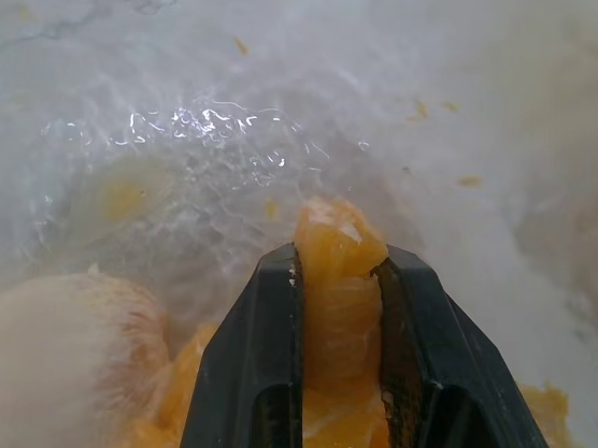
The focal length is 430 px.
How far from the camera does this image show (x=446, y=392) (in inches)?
2.40

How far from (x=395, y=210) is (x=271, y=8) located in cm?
7.7

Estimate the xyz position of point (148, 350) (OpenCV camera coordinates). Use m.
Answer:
(-0.036, 0.030, 0.100)

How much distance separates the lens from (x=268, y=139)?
130 mm

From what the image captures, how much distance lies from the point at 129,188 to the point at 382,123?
0.079 metres

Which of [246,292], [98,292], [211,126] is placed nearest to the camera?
[246,292]

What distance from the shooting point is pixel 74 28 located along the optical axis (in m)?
0.134

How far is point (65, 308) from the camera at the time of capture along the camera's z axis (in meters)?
0.100

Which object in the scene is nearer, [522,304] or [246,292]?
[246,292]

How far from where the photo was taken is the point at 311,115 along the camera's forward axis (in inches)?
5.20

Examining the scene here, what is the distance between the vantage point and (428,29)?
0.137 meters

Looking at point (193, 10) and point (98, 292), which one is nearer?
point (98, 292)

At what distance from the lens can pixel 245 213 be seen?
0.124 metres

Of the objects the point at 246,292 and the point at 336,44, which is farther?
the point at 336,44

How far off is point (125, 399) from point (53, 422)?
0.015 metres

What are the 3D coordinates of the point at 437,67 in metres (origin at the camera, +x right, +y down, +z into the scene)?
(0.044, -0.050, 0.135)

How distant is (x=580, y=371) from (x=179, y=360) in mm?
106

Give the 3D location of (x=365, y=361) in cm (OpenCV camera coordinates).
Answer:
(1.3, 2.7, 8.4)

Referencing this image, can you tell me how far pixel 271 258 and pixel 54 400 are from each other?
5.6 cm

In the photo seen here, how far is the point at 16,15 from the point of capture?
0.134 m

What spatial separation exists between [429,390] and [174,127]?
10.3 centimetres

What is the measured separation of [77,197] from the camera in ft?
0.408

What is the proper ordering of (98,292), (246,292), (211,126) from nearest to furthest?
(246,292) → (98,292) → (211,126)
